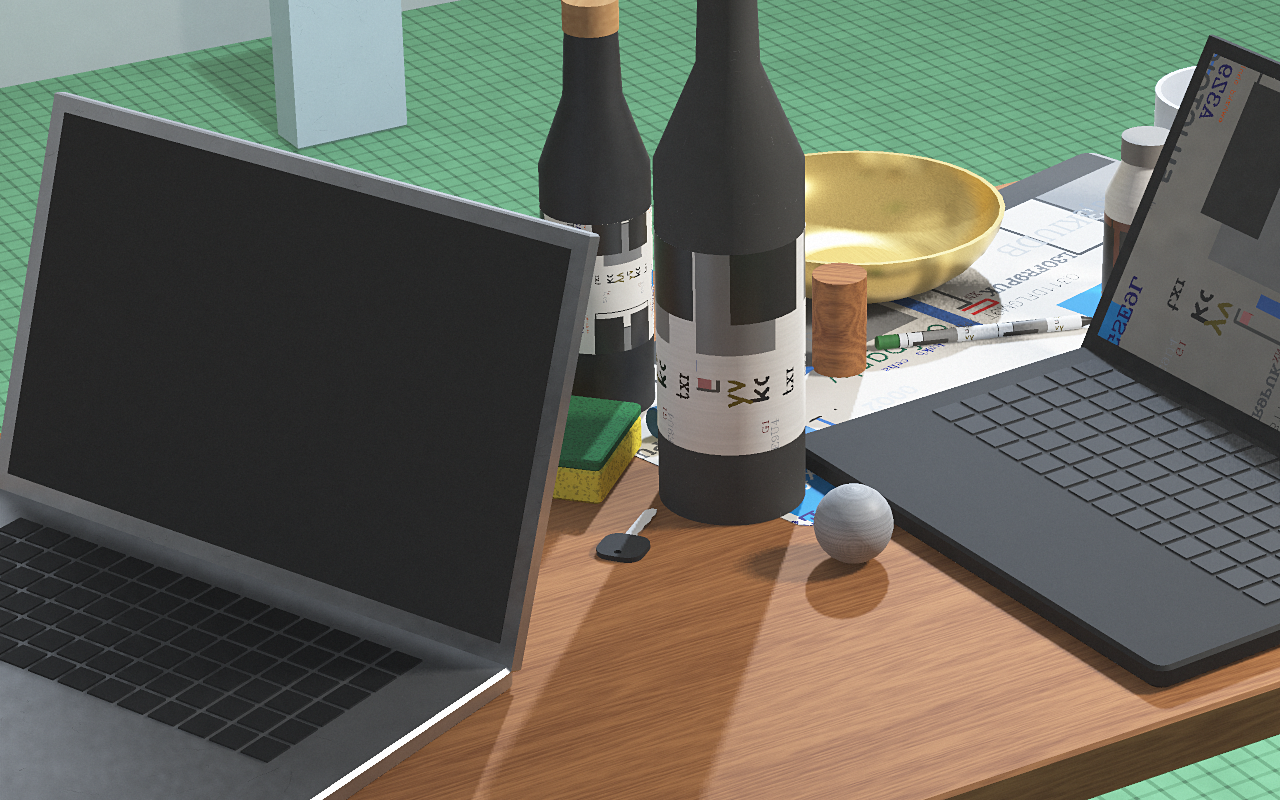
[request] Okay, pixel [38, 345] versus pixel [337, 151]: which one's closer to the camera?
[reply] Pixel [38, 345]
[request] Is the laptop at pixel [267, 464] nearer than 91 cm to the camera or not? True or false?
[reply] False
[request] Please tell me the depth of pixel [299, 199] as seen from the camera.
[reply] 181 cm
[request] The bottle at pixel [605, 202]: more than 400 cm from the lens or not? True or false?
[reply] False
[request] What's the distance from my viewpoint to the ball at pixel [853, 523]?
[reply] 183 cm
